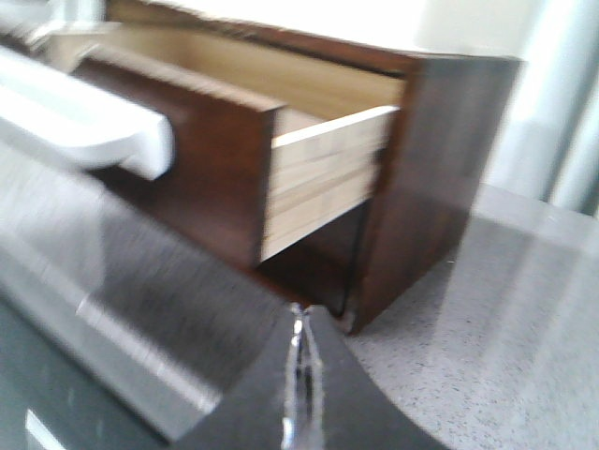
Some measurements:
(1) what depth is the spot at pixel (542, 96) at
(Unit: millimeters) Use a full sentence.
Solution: Relative to the camera, the spot at pixel (542, 96) sits at a depth of 696 mm.
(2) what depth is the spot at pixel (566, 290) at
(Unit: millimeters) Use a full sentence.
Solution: Relative to the camera, the spot at pixel (566, 290) sits at a depth of 480 mm.
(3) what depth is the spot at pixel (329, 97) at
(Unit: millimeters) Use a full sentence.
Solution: Relative to the camera, the spot at pixel (329, 97) sits at a depth of 418 mm.
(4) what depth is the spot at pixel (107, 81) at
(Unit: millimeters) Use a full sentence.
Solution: Relative to the camera, the spot at pixel (107, 81) sits at a depth of 244 mm.
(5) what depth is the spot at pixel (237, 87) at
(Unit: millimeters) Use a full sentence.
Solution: Relative to the camera, the spot at pixel (237, 87) sits at a depth of 477 mm.
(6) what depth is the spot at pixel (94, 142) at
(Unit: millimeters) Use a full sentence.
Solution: Relative to the camera, the spot at pixel (94, 142) sits at a depth of 217 mm.
